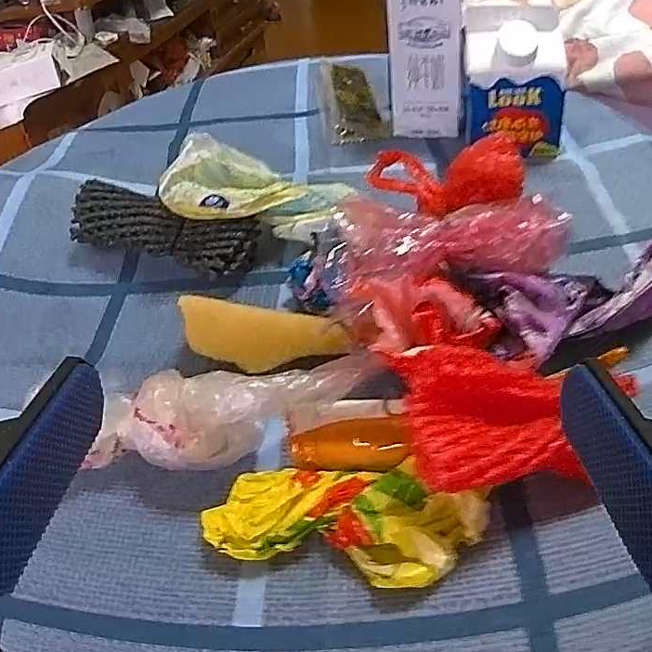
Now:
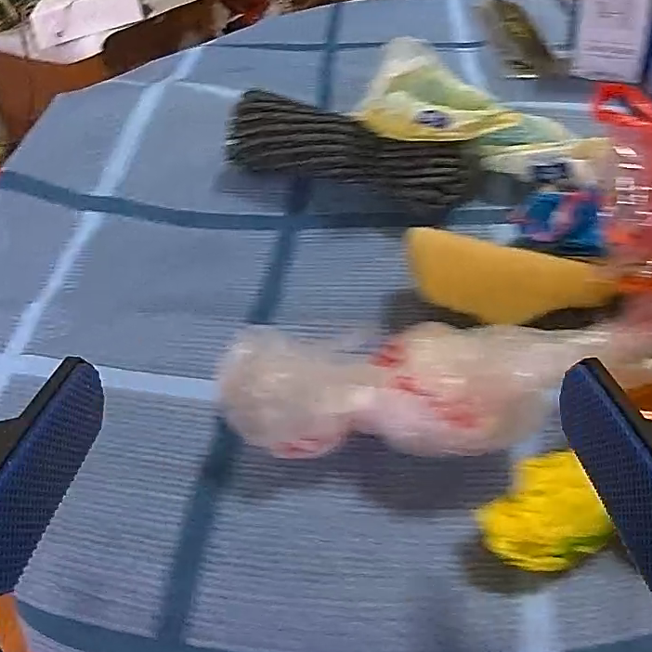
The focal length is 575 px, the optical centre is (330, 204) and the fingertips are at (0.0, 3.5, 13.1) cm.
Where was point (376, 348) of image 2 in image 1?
[132, 388]
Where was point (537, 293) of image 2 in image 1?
[278, 344]
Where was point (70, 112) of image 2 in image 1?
out of view
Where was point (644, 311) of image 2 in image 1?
[347, 360]
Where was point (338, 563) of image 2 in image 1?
[112, 545]
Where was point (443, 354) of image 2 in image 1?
[169, 393]
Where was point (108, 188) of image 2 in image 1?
out of view
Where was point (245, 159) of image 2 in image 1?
[86, 238]
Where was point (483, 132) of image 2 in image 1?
[265, 207]
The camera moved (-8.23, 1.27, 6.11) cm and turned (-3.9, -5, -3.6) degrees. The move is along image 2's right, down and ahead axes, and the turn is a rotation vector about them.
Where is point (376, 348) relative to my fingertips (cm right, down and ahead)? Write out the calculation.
Same point in image 1: (132, 388)
Lens distortion: too large to triangulate
Depth by eye ≈ 22.1 cm
Right of the camera ≈ 1.8 cm
Down from the camera ≈ 5.7 cm
Offset = (right, down, depth) − fingertips = (1.8, 5.7, 22.1) − (0.0, 3.5, 13.1) = (1.8, 2.2, 9.0) cm
Between the fingers? no
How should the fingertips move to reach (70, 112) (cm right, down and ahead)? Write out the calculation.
Same point in image 1: out of view, so can't triangulate
Depth by eye ≈ 31.7 cm
Right of the camera ≈ -15.7 cm
Down from the camera ≈ -5.5 cm
Offset = (right, down, depth) − fingertips = (-15.7, -5.5, 31.7) − (0.0, 3.5, 13.1) = (-15.7, -9.0, 18.6) cm
Between the fingers? no
